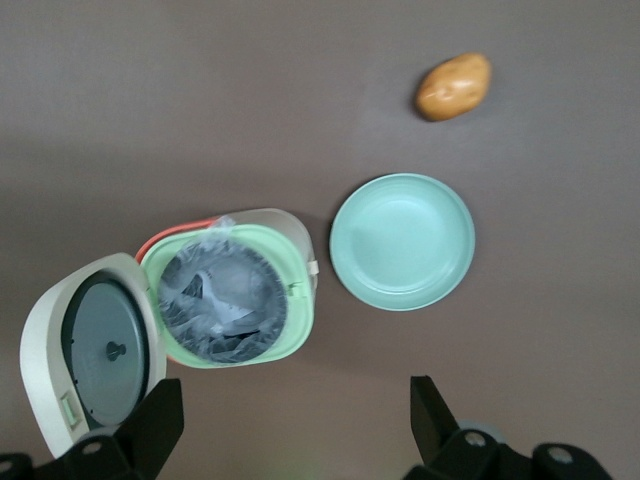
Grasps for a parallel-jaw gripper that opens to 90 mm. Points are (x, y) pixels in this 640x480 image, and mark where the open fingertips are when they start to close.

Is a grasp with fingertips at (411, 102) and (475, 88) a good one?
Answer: No

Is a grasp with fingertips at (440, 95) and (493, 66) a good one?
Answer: No

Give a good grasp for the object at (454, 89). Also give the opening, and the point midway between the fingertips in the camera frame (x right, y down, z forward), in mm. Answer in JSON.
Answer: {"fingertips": [[440, 56], [464, 121]], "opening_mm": 87, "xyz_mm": [164, -193, 491]}

